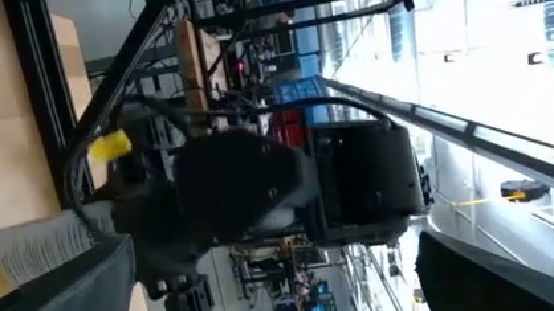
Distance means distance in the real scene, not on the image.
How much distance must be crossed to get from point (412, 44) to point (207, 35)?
2.956m

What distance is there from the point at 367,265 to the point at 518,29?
8.723 feet

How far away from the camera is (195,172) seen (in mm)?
236

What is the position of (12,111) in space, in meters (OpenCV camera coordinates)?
(-0.308, -0.052, 0.472)

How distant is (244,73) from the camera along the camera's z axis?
2.307 metres

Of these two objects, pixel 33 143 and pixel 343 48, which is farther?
pixel 343 48

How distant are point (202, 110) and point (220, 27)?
568 millimetres

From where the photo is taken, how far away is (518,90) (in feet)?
10.329

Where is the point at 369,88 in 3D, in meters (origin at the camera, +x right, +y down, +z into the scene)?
(0.971, -0.718, 4.803)

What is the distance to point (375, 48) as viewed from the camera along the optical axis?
476.9cm

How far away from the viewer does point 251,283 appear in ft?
16.002

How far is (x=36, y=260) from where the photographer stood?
1.064 ft

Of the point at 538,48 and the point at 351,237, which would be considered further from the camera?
the point at 538,48

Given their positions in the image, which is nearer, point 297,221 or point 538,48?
point 297,221

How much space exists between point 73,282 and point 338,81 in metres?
5.024

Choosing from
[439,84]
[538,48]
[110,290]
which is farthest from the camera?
[439,84]

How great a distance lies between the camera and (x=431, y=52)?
4.180m

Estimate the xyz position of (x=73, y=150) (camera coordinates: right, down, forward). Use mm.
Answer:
(-259, -7, 524)

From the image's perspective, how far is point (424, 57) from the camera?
4.308 metres

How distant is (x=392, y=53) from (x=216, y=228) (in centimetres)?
470.7

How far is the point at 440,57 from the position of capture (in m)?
4.006

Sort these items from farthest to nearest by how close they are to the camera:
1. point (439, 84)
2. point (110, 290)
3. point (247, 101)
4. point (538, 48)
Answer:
point (439, 84), point (538, 48), point (247, 101), point (110, 290)

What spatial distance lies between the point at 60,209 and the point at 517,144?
254.1 centimetres
